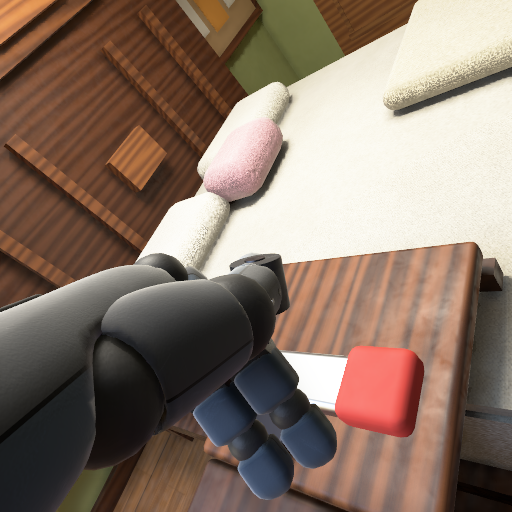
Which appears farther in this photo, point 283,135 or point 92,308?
point 283,135

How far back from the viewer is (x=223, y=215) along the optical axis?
1.53 metres

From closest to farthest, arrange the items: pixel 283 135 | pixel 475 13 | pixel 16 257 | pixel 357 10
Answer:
1. pixel 475 13
2. pixel 16 257
3. pixel 283 135
4. pixel 357 10

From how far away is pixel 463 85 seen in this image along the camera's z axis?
44.65 inches

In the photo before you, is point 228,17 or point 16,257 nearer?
point 16,257

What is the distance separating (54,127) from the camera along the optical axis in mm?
1575

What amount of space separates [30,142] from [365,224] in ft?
4.18

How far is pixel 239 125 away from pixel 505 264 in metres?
1.33

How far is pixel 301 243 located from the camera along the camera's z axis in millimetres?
1157

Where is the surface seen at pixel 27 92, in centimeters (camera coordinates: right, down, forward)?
(-86.7, -62.0, 151.8)

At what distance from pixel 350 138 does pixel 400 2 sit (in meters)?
1.87

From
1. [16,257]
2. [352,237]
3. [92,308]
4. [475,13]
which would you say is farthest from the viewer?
[16,257]

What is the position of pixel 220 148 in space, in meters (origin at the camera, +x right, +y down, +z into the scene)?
(-0.144, -0.435, 1.620)

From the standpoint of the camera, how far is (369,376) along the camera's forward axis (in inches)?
14.31

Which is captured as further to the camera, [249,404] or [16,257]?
[16,257]

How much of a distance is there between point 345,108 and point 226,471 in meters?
1.29

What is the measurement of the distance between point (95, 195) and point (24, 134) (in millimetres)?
329

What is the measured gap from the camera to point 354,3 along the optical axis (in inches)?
106.32

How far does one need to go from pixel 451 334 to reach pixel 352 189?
2.154 feet

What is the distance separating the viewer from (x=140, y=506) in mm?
1825

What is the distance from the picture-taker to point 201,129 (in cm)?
210.5

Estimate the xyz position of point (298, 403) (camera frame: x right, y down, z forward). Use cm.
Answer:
(1.4, 4.9, 13.3)

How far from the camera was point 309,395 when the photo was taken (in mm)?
407
